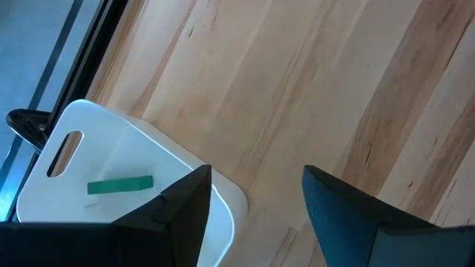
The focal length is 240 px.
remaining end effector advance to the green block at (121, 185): 5.4 inches
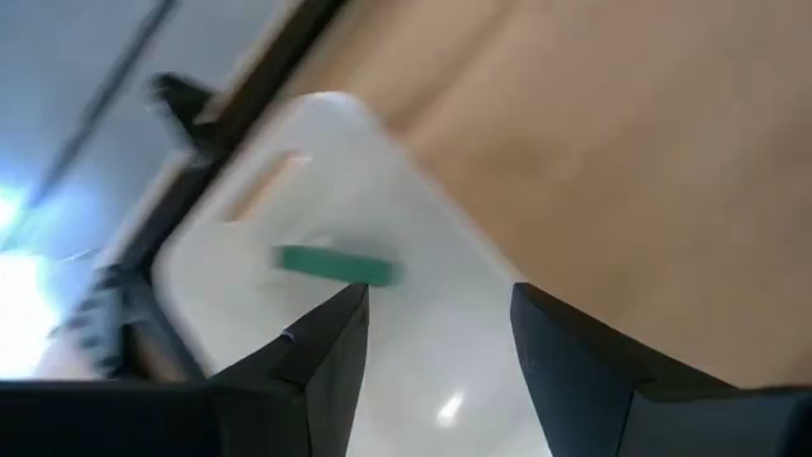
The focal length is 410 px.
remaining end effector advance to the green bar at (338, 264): 5.0 inches
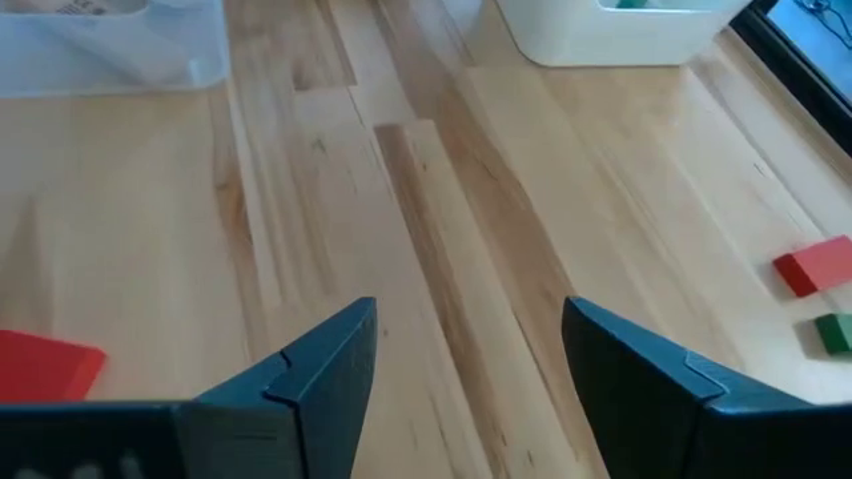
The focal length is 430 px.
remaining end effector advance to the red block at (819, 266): 6.8 inches
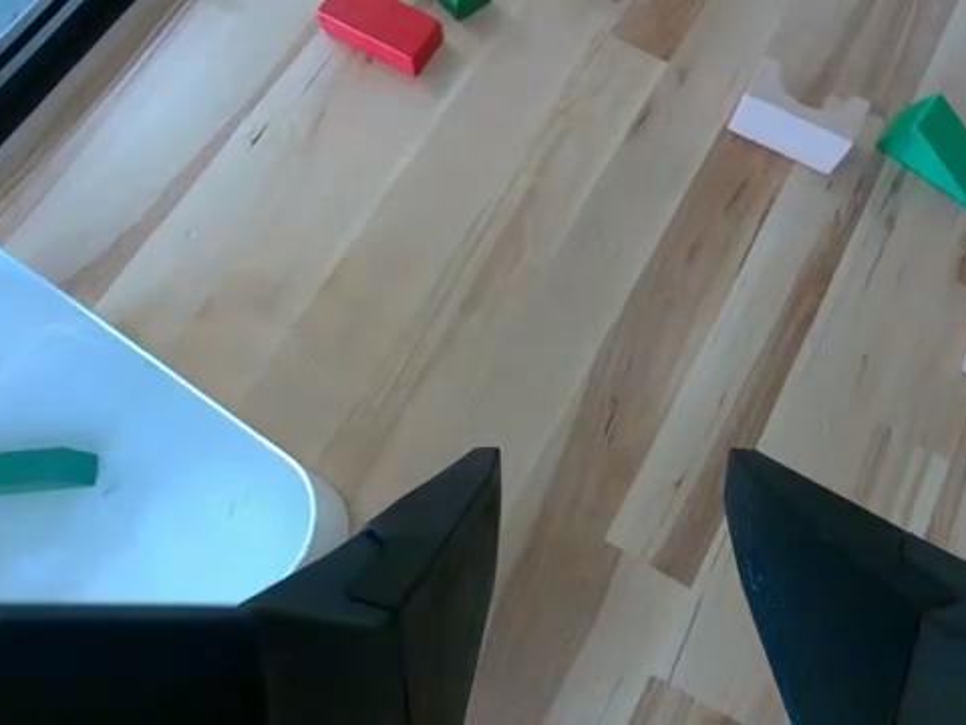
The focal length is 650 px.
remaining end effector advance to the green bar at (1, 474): 5.5 inches
